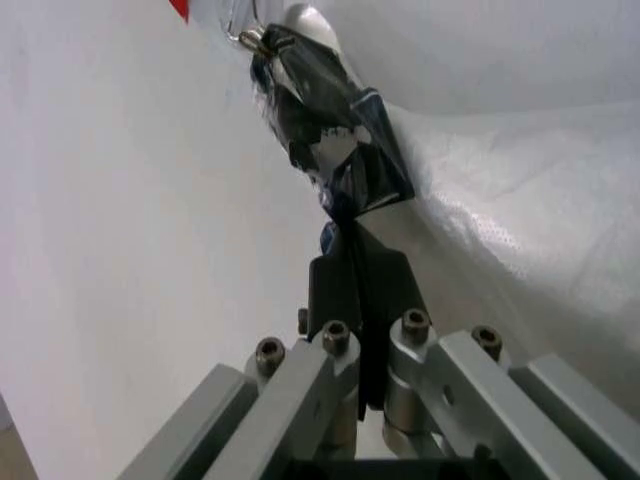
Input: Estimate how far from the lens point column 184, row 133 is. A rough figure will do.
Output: about 8 inches
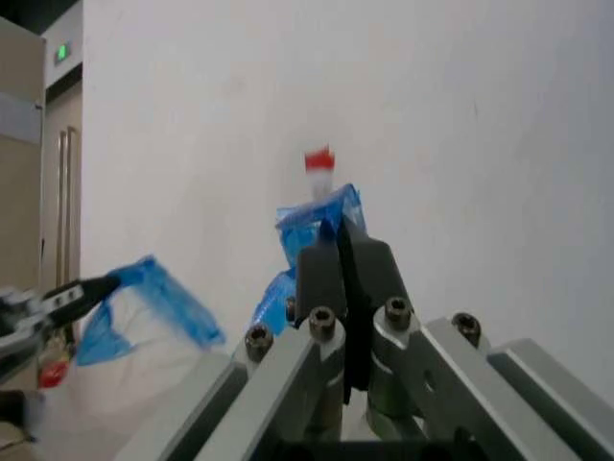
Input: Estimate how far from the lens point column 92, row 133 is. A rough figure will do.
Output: about 37 inches
